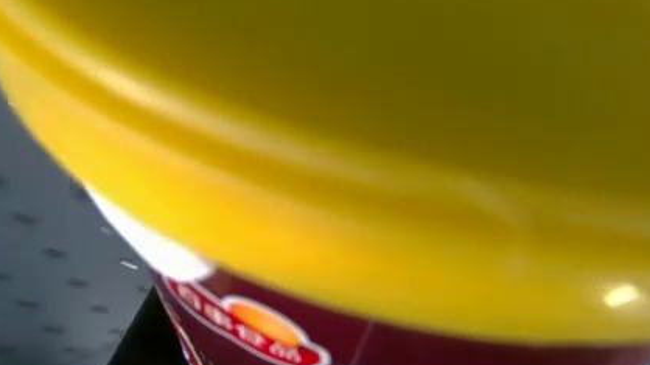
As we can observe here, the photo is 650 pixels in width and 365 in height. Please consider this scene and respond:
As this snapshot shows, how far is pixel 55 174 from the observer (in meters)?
0.200

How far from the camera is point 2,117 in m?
0.177

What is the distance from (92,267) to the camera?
0.787ft

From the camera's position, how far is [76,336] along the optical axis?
0.863ft

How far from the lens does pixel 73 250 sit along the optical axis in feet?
0.749

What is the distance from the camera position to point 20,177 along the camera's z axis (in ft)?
0.635
